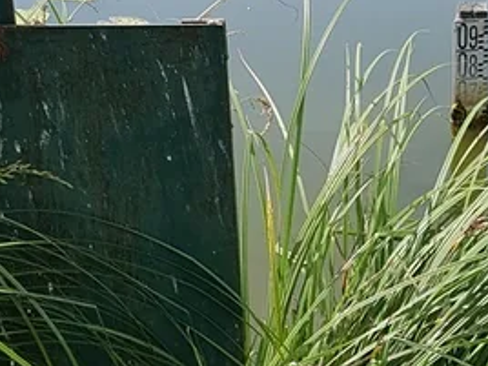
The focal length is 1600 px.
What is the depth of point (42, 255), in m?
2.60
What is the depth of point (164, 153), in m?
2.59
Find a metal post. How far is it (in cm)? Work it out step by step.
Location: (470, 71)
Edge pixels: (470, 133), (472, 6)
Size in the image = sqrt((472 - 470)^2 + (133 - 6)^2) = 127 px
Actual size ≈ 28.0 cm
Depth = focal length * actual size / size in the image = 1600 * 28.0 / 127 = 352.8 cm
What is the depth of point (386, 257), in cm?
273.6
